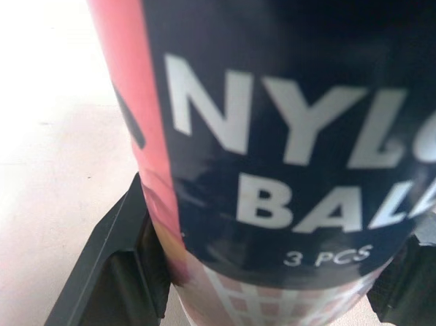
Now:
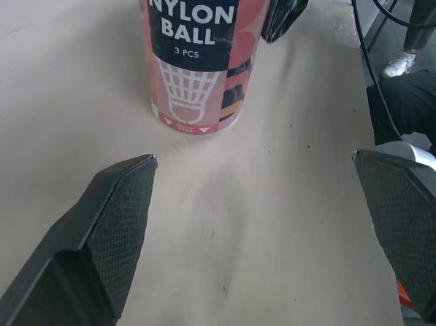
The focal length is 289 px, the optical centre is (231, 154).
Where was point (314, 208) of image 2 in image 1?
out of view
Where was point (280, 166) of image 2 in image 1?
out of view
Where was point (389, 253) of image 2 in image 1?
on the gripper
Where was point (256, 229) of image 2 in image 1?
out of view
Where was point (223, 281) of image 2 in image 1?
out of view
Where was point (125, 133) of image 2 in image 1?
out of view
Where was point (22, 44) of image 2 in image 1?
out of view
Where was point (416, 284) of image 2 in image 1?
on the gripper
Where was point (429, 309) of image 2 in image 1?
on the gripper
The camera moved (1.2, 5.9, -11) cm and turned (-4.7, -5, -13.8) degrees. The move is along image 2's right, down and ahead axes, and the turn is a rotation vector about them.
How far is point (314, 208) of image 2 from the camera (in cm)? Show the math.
In image 1: out of view, so can't triangulate
Depth by eye ≈ 15.6 cm
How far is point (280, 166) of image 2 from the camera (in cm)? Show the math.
In image 1: out of view, so can't triangulate
Depth by eye ≈ 17.3 cm
